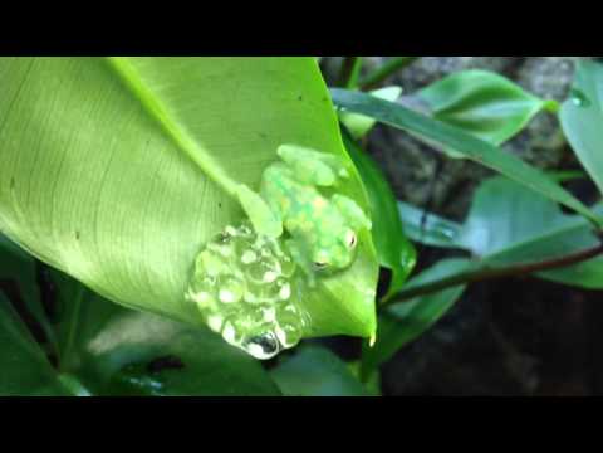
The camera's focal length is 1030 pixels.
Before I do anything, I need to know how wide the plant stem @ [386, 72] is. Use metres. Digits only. 0.004
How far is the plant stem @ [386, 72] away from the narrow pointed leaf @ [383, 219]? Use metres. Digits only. 0.101
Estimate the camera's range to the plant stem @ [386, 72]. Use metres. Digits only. 0.304
